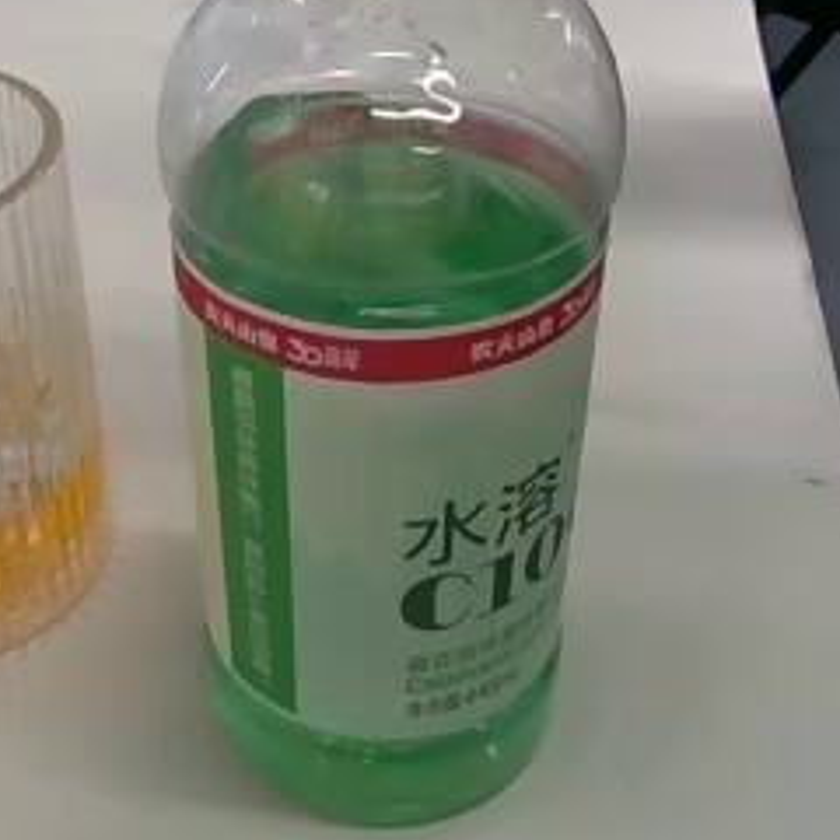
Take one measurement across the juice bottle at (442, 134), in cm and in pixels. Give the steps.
Physical span ≈ 5.9 cm
Edge pixels: (162, 134), (621, 134)
Span in pixels = 621 − 162 = 459 px
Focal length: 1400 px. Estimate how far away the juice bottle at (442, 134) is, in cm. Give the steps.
Distance = focal length × physical span ÷ span in pixels = 1400 × 5.9 ÷ 459 = 18.0 cm
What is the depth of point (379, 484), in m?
0.189
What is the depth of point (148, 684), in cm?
26.0
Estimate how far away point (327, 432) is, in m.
0.185
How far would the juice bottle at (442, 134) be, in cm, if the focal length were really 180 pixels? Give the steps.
Distance = focal length × physical span ÷ span in pixels = 180 × 5.9 ÷ 459 = 2.3 cm
